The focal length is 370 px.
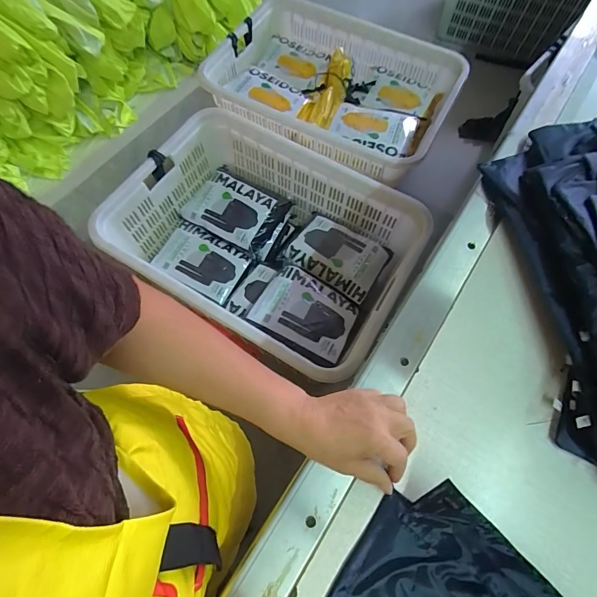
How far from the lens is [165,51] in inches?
65.37

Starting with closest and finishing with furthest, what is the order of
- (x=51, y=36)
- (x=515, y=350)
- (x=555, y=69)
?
(x=515, y=350) → (x=555, y=69) → (x=51, y=36)

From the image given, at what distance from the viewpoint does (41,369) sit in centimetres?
16.9

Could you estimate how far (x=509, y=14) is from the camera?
6.031 feet

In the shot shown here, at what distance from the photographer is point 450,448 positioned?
383mm

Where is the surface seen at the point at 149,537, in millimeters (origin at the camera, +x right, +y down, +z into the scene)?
(-82, 131, 201)

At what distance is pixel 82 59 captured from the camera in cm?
136.9

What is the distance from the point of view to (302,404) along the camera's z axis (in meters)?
0.34

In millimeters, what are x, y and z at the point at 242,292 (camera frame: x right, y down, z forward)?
(-173, -20, 1140)

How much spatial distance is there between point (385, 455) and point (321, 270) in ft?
2.74

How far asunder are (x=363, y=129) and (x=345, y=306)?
640 mm

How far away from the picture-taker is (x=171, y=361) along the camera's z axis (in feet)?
1.11

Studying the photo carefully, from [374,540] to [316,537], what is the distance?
0.180ft

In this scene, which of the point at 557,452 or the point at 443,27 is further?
the point at 443,27

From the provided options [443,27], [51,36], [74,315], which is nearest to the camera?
[74,315]

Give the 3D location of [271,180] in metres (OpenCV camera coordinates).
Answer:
(-0.094, -0.406, 1.260)

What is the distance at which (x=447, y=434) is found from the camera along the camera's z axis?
15.34 inches

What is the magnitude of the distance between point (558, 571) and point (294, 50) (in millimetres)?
1701

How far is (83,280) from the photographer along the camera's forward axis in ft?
0.69

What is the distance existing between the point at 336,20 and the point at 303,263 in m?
1.11

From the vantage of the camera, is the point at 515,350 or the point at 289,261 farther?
the point at 289,261

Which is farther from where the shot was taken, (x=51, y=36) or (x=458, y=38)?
(x=458, y=38)

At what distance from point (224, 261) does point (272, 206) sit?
0.25 m
